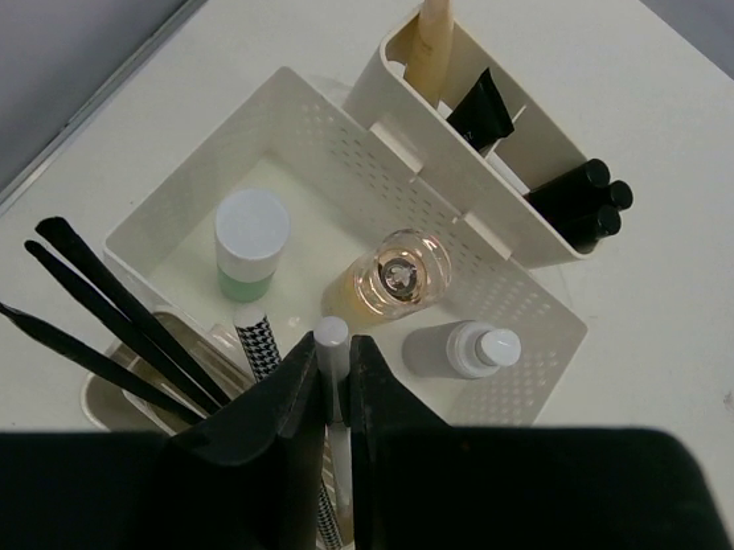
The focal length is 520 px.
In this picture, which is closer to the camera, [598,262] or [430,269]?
[430,269]

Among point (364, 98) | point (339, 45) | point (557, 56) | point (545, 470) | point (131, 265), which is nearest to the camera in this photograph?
point (545, 470)

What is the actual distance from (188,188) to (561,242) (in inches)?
6.76

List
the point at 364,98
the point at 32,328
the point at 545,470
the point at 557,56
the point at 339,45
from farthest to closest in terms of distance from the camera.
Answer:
the point at 557,56 > the point at 339,45 > the point at 364,98 > the point at 32,328 > the point at 545,470

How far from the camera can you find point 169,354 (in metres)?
0.176

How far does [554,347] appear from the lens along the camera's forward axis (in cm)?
26.5

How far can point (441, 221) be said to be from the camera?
259 mm

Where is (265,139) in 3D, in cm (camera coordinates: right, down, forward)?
(-5.8, -7.7, 29.6)

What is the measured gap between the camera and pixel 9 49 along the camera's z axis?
0.866 feet

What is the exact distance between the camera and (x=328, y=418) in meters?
0.134

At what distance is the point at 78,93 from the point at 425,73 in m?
0.236

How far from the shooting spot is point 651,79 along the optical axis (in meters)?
0.434

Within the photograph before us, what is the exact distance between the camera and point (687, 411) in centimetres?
37.7

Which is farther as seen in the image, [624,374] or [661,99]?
[661,99]

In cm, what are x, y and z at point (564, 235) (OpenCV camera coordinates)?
(8.7, -1.7, 22.9)

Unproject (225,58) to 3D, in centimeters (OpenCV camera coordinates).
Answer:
(-9.3, -14.3, 34.1)

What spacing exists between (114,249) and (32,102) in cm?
15.3

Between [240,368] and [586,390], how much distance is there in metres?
0.273

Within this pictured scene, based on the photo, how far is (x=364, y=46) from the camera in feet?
1.210

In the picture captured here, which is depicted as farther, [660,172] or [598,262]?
[660,172]

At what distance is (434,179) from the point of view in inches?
9.35

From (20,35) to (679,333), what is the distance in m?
0.465

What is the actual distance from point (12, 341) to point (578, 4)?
47.7cm
